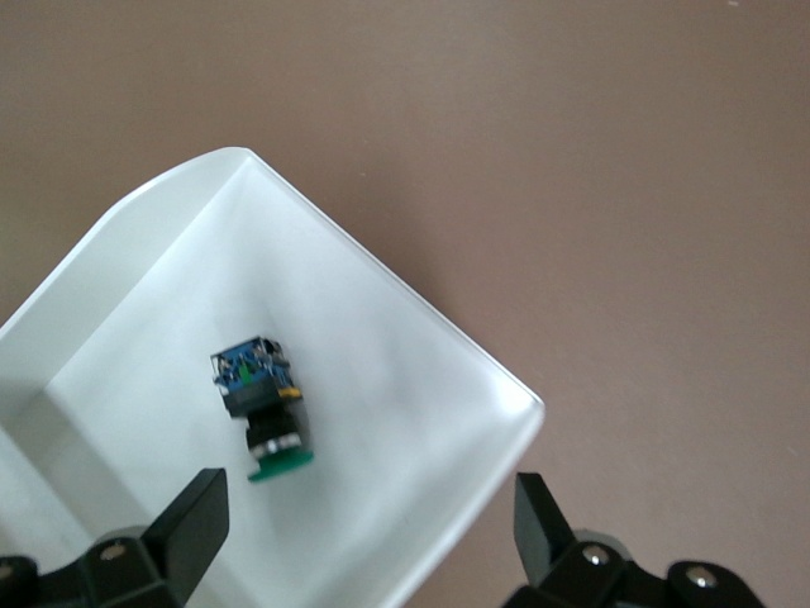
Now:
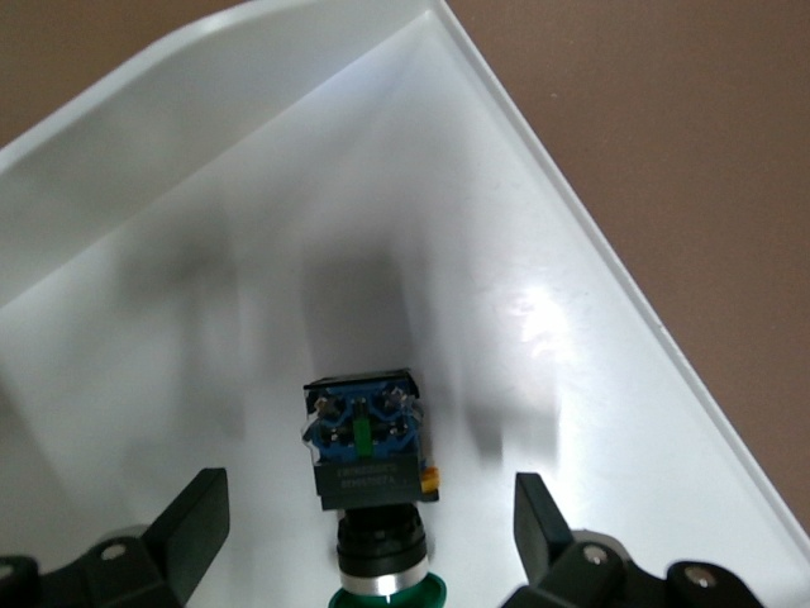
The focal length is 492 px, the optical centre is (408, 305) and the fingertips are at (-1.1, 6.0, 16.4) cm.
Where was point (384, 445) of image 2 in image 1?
[255, 375]
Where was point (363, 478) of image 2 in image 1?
[248, 395]
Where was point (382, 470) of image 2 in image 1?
[256, 389]
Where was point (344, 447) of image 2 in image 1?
[236, 382]
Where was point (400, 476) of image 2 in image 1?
[266, 390]
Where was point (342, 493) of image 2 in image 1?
[239, 406]
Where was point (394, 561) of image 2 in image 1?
[272, 433]
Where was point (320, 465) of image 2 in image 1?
[225, 394]
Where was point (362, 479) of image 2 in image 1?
[247, 396]
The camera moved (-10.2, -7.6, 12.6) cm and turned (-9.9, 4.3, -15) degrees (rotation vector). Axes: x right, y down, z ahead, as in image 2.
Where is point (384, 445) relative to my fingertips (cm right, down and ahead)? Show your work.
Match in image 1: (255, 375)
Lens distortion: small
With the camera's turn undone = (255, 375) rotated by (9.9, -4.3, 15) degrees = (212, 243)
Disparity in y = 243 − 445 = -202 px
Pixels from centre = 243 − 305 = -62 px
Depth = (focal length × move down − pixels from centre × move ahead) ÷ disparity = (492 × (-7.6) − (-62) × 12.6) ÷ (-202) = (-3739.2 − (-781.2)) ÷ (-202) = -2958 ÷ (-202) = 14.6 cm
Right of the camera = (x − centre x) × depth ÷ focal length = (384 − 408) × 14.6 ÷ 492 = -0.7 cm
Down from the camera = (y − centre y) × depth ÷ focal length = (445 − 305) × 14.6 ÷ 492 = 4.2 cm
Offset = (right, down, depth) − fingertips = (-0.7, 4.2, 14.6) − (-1.1, 6.0, 16.4) = (0.4, -1.8, -1.8) cm
If I closed now, would that point be between the fingertips? no
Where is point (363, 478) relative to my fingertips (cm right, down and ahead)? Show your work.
Match in image 1: (248, 395)
Lens distortion: small
With the camera's turn undone = (248, 395) rotated by (9.9, -4.3, 15) degrees = (201, 261)
Disparity in y = 261 − 478 = -217 px
Pixels from centre = 261 − 305 = -44 px
Depth = (focal length × move down − pixels from centre × move ahead) ÷ disparity = (492 × (-7.6) − (-44) × 12.6) ÷ (-217) = (-3739.2 − (-554.4)) ÷ (-217) = -3184.8 ÷ (-217) = 14.7 cm
Right of the camera = (x − centre x) × depth ÷ focal length = (363 − 408) × 14.7 ÷ 492 = -1.3 cm
Down from the camera = (y − centre y) × depth ÷ focal length = (478 − 305) × 14.7 ÷ 492 = 5.2 cm
Offset = (right, down, depth) − fingertips = (-1.3, 5.2, 14.7) − (-1.1, 6.0, 16.4) = (-0.2, -0.8, -1.7) cm
If I closed now, would that point be between the fingertips? yes
